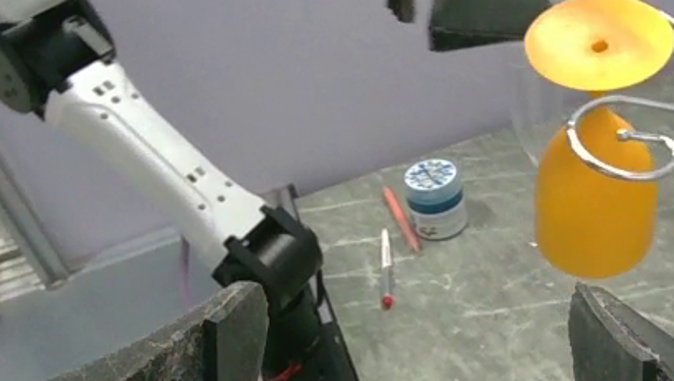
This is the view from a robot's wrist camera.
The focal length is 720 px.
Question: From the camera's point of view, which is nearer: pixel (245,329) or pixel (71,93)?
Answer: Pixel (245,329) is closer to the camera.

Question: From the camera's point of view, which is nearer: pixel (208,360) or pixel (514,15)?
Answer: Pixel (208,360) is closer to the camera.

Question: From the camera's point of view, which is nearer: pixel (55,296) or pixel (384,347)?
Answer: Pixel (384,347) is closer to the camera.

